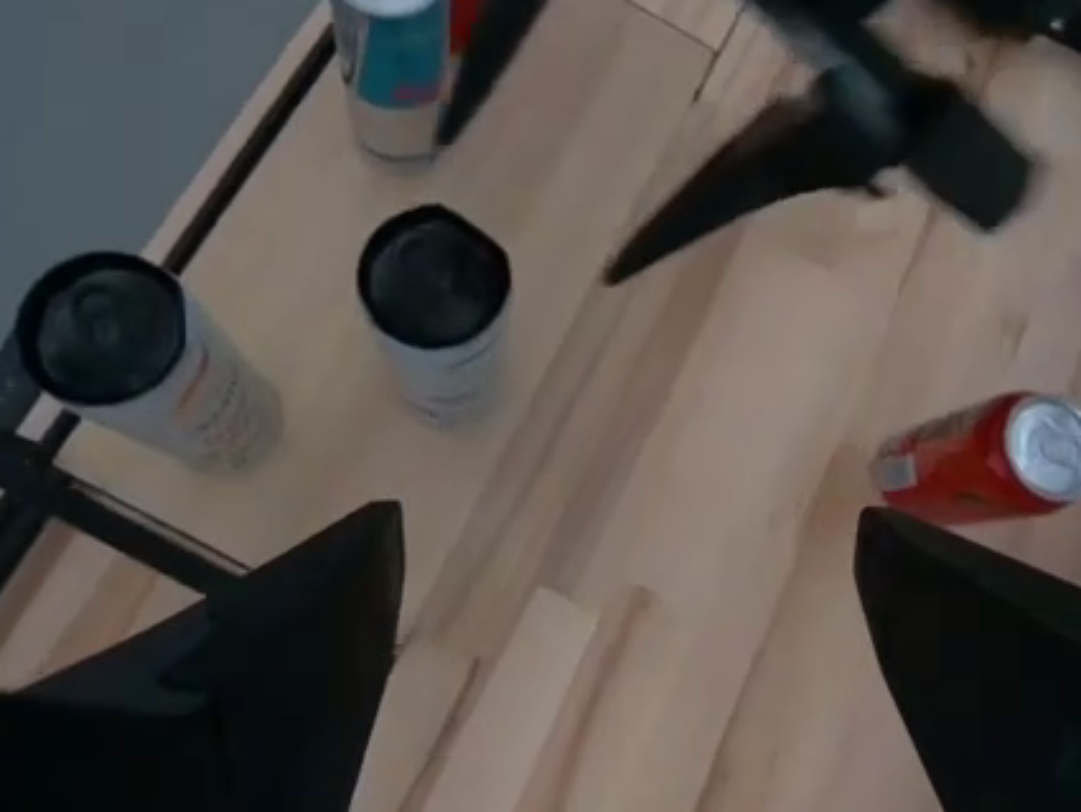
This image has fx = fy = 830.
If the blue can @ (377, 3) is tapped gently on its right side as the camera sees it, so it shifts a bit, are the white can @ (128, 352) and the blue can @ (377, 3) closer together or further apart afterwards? Closer together.
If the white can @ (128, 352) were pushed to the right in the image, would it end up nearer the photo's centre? Yes.
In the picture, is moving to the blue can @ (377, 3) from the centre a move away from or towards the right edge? Away from.
